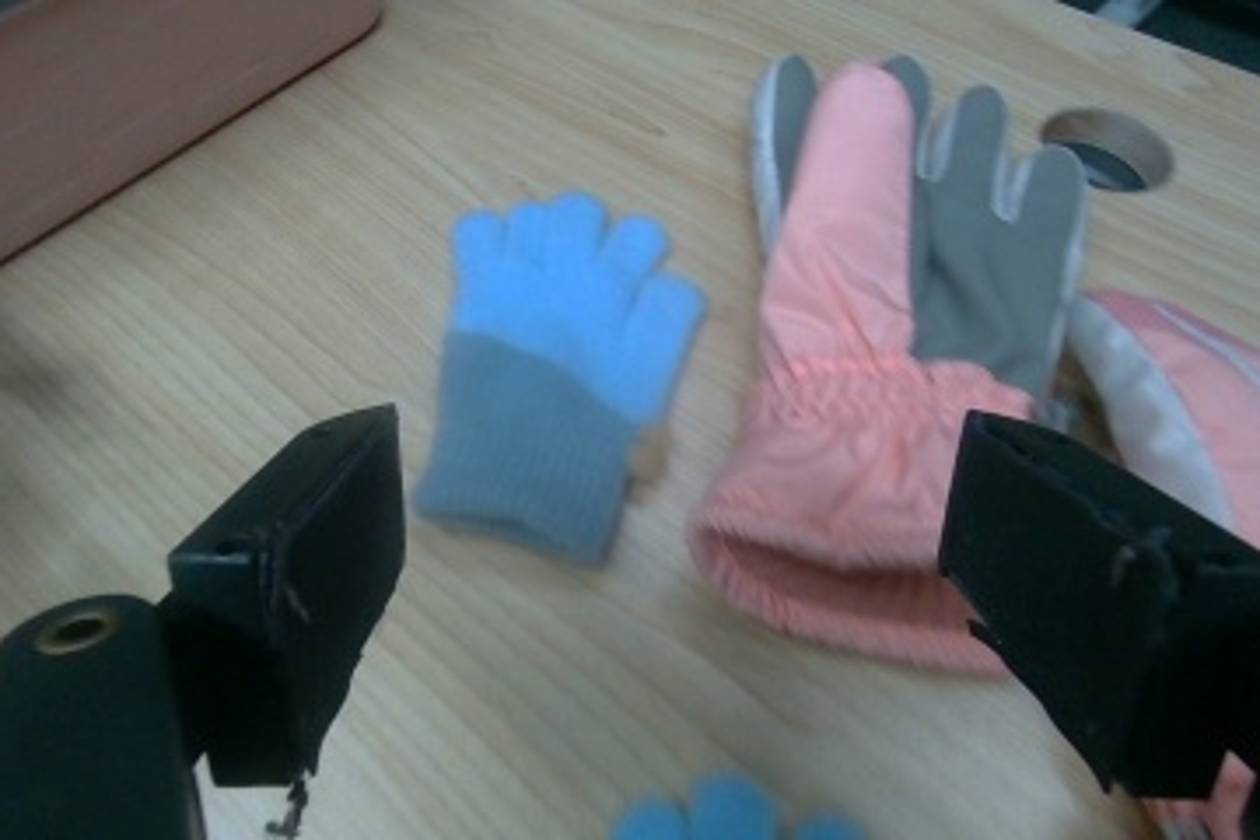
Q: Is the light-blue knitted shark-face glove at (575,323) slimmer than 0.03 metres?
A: No.
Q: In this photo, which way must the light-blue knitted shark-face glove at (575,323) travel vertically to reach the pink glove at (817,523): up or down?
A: Down.
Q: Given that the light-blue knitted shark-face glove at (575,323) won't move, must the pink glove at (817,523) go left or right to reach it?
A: Left.
